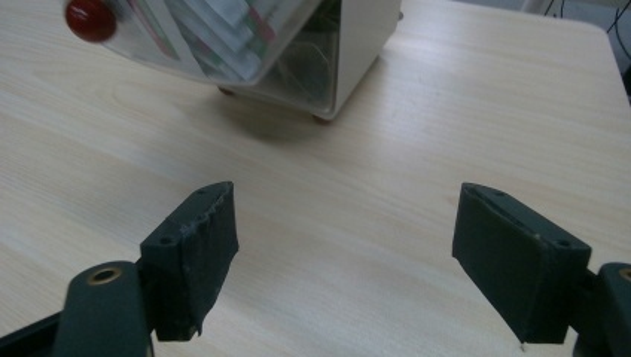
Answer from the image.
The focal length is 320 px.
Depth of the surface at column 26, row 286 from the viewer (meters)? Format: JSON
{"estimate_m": 0.172}

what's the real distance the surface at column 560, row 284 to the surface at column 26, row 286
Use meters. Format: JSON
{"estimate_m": 0.234}

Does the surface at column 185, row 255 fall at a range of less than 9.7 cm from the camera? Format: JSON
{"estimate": true}

